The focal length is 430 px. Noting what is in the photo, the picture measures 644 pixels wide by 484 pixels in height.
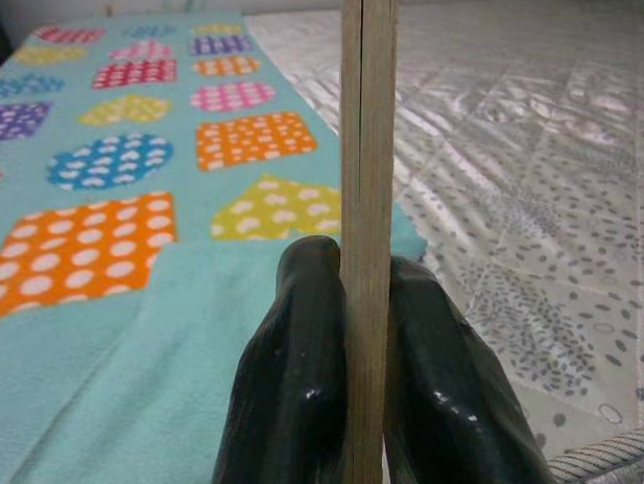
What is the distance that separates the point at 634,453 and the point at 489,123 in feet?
1.378

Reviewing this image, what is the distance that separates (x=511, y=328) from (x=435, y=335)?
0.751ft

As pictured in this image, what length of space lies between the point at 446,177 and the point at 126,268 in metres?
0.305

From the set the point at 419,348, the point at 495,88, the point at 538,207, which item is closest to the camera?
the point at 419,348

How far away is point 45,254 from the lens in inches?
13.35

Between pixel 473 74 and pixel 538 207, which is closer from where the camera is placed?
pixel 538 207

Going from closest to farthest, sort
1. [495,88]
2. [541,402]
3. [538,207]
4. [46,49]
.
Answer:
[541,402], [538,207], [495,88], [46,49]

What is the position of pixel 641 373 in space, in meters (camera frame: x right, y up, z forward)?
(0.180, -0.074, 0.239)

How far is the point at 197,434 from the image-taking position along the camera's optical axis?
207mm

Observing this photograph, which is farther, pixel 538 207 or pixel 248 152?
pixel 248 152

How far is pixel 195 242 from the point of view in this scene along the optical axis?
347mm

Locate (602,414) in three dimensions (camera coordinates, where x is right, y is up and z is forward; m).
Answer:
(0.146, -0.089, 0.220)

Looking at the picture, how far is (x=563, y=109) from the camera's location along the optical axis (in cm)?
57.1

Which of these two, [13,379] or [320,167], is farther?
[320,167]

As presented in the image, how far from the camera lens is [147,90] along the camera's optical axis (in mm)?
679

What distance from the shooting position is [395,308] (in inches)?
2.89

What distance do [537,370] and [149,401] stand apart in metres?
0.212

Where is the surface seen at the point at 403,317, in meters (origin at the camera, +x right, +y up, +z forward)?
(0.013, -0.012, 0.070)

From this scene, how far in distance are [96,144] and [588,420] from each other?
0.550m

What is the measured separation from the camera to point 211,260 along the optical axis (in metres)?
0.322

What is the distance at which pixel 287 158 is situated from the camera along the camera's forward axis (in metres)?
0.466

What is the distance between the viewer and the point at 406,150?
1.578ft

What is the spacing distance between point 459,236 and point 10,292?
338 millimetres
